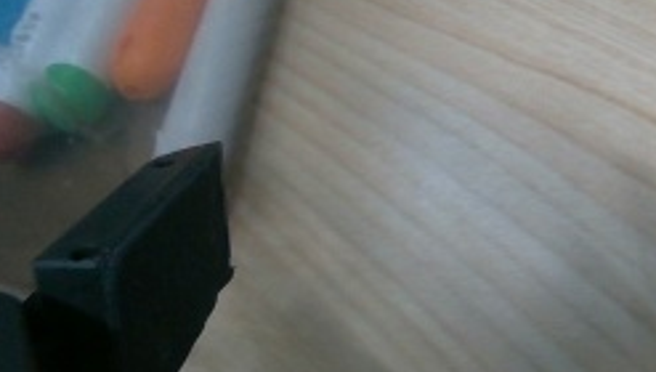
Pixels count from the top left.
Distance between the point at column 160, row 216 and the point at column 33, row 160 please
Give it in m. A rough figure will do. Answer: ~0.09 m.
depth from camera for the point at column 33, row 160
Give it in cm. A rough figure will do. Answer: ~15 cm.
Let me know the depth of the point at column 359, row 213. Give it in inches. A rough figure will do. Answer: ~5 in.
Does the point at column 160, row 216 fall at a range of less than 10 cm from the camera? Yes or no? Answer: Yes.
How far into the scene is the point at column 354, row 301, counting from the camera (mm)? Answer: ~117 mm.
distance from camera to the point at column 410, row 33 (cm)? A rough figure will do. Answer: ~15 cm.
